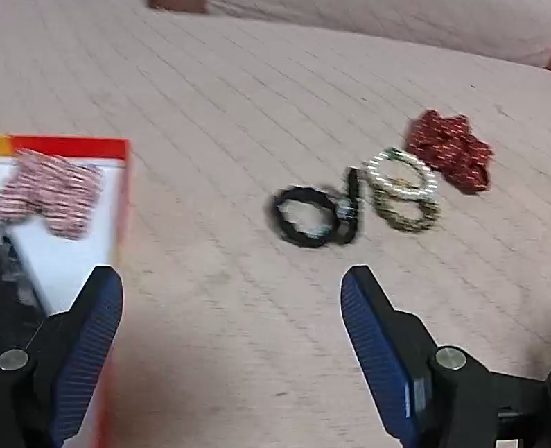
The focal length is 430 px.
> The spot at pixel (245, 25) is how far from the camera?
21.7 inches or so.
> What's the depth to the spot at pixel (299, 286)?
I'd say 12.2 inches.
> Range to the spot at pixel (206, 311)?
About 11.2 inches.
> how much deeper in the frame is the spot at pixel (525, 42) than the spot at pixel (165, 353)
Close to 13.7 inches.
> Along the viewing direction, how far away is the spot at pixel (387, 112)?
It's about 18.0 inches away.
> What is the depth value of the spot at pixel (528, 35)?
The camera is 23.6 inches from the spot at pixel (528, 35).
